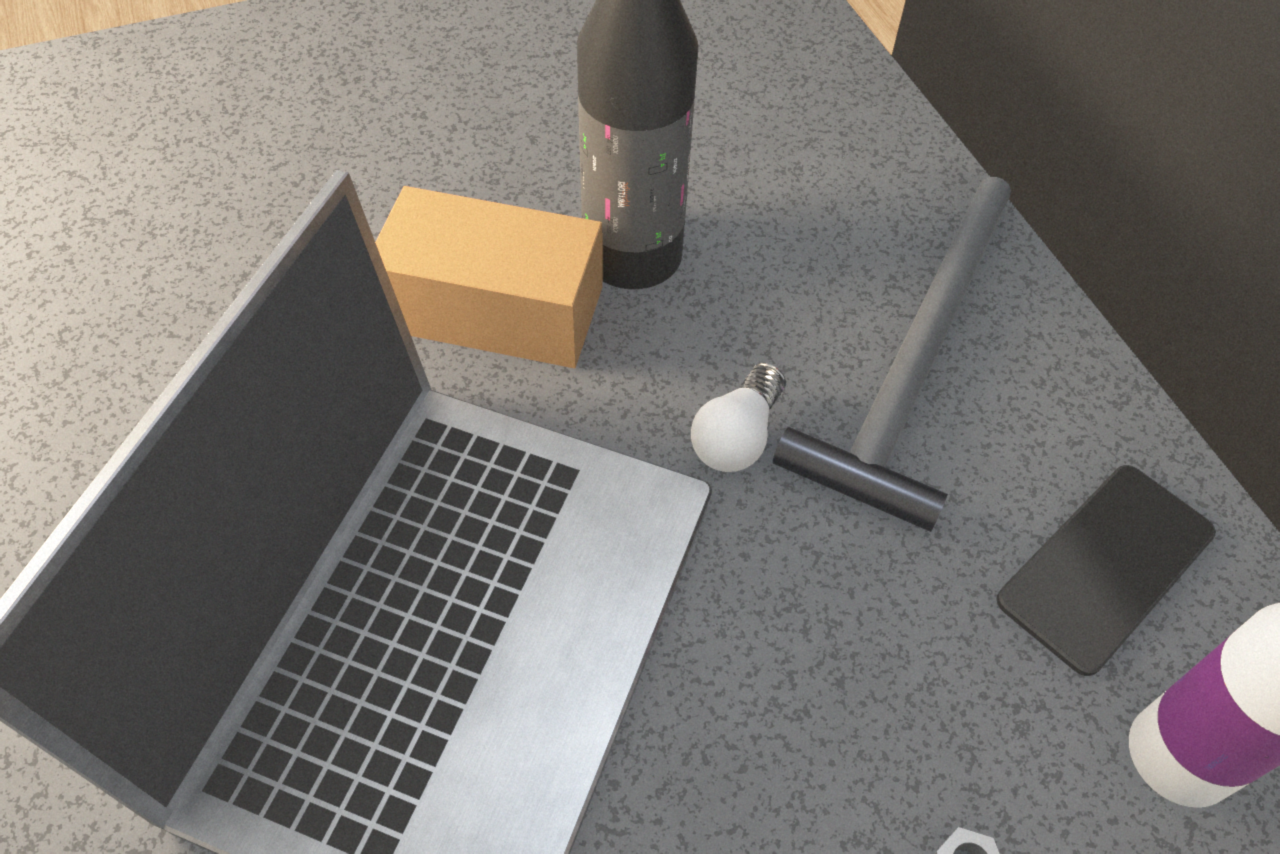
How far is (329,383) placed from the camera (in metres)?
0.624

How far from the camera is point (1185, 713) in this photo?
564 millimetres

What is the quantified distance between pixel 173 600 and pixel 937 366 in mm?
519

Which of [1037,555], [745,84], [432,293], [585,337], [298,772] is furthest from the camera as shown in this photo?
[745,84]

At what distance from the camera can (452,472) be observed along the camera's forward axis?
0.706 m

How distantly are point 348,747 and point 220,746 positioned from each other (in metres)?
0.071

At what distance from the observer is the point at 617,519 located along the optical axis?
0.689 metres

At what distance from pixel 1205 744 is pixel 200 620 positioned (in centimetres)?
51.9

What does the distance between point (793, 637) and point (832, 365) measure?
0.696 feet

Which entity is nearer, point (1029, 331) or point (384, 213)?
point (1029, 331)

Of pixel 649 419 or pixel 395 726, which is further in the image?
pixel 649 419

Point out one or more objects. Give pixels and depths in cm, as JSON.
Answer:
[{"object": "hammer", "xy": [902, 386], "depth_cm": 73.6}, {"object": "phone", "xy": [1105, 569], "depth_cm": 68.1}]

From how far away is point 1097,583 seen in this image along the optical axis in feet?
2.216

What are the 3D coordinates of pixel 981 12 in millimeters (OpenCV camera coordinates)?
(372, -452, 1190)

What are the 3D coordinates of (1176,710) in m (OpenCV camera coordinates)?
(0.282, 0.149, 0.573)

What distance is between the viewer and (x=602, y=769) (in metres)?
0.606

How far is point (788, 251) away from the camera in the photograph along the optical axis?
0.838 m

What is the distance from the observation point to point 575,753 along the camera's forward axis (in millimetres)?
605
